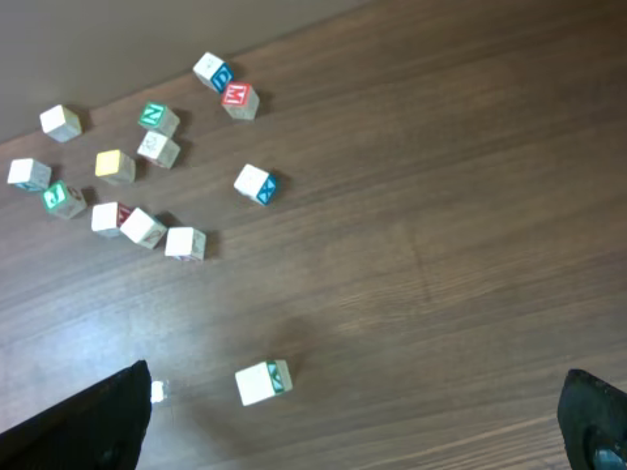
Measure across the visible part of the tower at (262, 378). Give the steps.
Physical size ~ 3.1 cm
Opposite edges: (257, 363), (269, 397)
Size in the image = sqrt((269 - 257)**2 + (397 - 363)**2) = 36 px
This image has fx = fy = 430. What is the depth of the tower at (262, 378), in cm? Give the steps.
Distance = focal length * physical size / size in the image = 430 * 3.1 / 36 = 37.0 cm
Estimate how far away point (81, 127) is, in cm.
56.1
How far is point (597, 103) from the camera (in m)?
0.46
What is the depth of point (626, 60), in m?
0.47
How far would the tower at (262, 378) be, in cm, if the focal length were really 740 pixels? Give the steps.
Distance = focal length * physical size / size in the image = 740 * 3.1 / 36 = 63.7 cm
